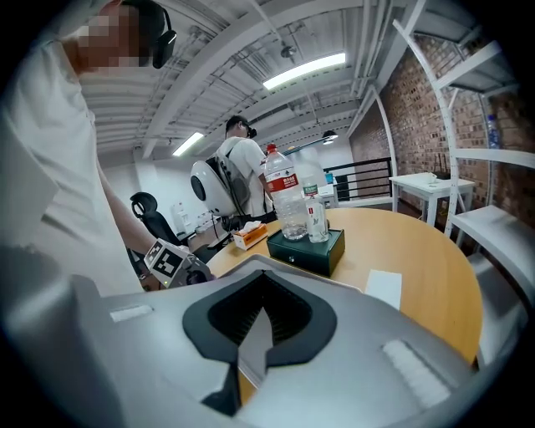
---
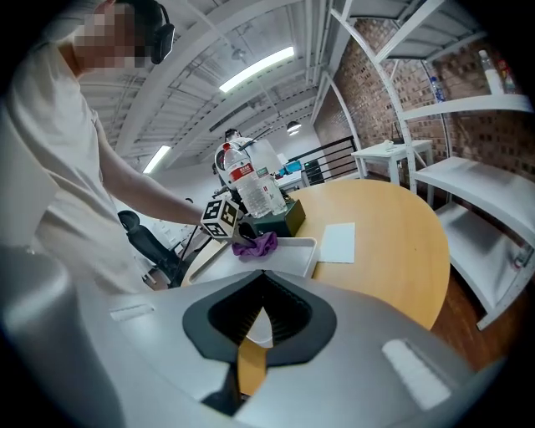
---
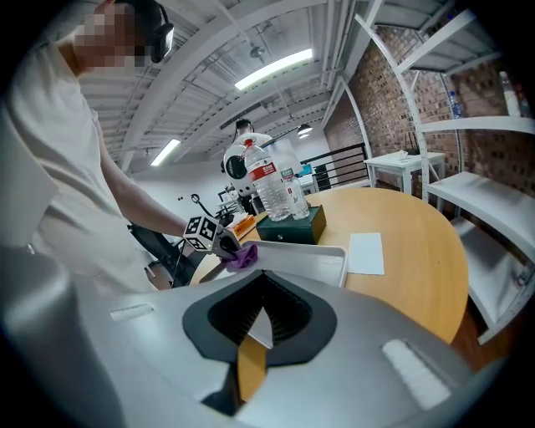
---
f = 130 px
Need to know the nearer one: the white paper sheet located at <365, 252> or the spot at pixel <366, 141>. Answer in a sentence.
Between the white paper sheet located at <365, 252> and the spot at pixel <366, 141>, the one closer to the camera is the white paper sheet located at <365, 252>.

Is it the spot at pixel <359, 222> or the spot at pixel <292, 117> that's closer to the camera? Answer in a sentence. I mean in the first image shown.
Measured from the camera, the closer of the spot at pixel <359, 222> and the spot at pixel <292, 117> is the spot at pixel <359, 222>.

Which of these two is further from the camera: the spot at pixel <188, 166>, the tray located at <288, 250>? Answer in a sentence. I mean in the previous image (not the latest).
Seen from the camera, of the spot at pixel <188, 166> and the tray located at <288, 250> the further one is the spot at pixel <188, 166>.

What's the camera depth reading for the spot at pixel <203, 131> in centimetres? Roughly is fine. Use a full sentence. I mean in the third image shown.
The distance between the camera and the spot at pixel <203, 131> comes out to 283 centimeters.

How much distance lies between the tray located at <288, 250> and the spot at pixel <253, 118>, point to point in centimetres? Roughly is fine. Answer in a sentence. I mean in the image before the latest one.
The estimated distance from the spot at pixel <253, 118> to the tray located at <288, 250> is 436 centimeters.

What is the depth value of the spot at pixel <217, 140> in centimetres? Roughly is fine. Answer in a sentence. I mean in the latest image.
The depth at the spot at pixel <217, 140> is 391 centimeters.

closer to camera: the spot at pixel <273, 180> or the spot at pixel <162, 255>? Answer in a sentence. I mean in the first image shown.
Depth-wise, of the spot at pixel <273, 180> and the spot at pixel <162, 255>, the nearer is the spot at pixel <162, 255>.

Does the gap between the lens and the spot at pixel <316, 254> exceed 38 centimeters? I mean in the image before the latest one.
no

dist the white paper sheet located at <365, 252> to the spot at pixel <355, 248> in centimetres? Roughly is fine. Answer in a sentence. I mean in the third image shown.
The 3D distance between the white paper sheet located at <365, 252> and the spot at pixel <355, 248> comes to 3 centimeters.

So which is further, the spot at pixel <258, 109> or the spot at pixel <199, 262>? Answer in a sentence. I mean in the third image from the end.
From the camera's viewpoint, the farther of the spot at pixel <258, 109> and the spot at pixel <199, 262> is the spot at pixel <258, 109>.

